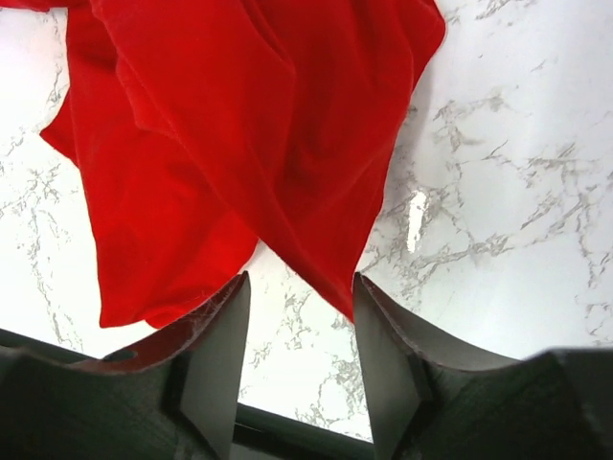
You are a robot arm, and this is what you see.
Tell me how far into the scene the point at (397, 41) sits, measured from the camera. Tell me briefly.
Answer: The point at (397, 41) sits about 179 mm away.
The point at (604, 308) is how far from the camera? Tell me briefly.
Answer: Maybe 222 mm.
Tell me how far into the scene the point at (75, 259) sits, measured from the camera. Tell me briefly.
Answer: Around 289 mm.
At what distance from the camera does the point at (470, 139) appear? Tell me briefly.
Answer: 219 mm, roughly.
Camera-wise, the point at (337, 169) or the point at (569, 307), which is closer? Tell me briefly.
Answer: The point at (337, 169) is in front.
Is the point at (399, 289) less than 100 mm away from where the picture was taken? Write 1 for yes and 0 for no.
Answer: 0
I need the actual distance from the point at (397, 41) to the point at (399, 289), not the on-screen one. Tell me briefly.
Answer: It's about 146 mm.
